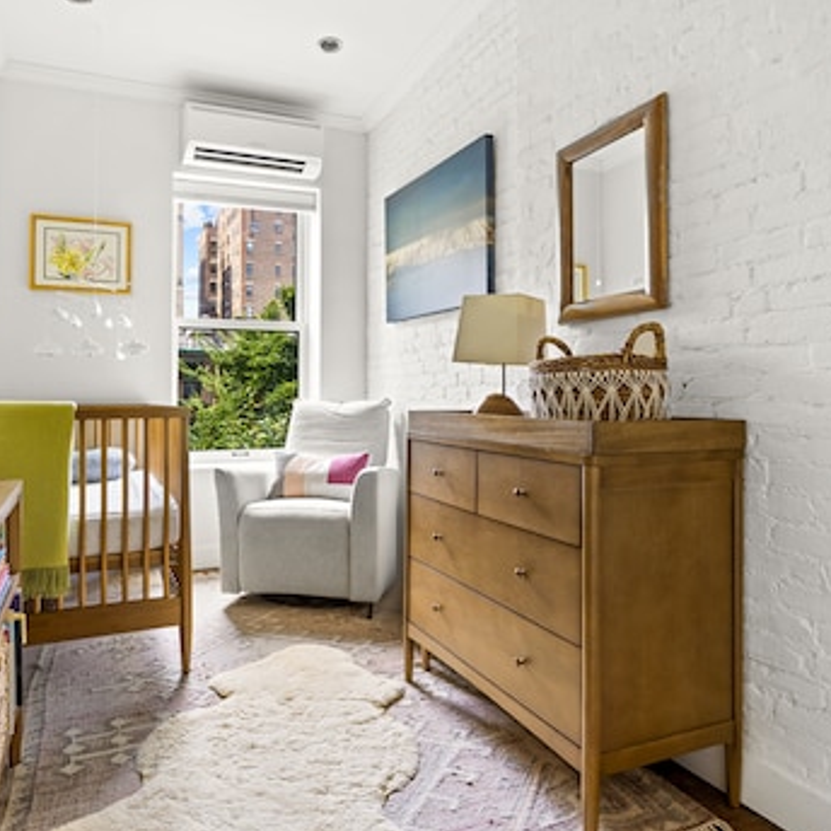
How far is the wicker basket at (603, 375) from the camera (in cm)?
169.1
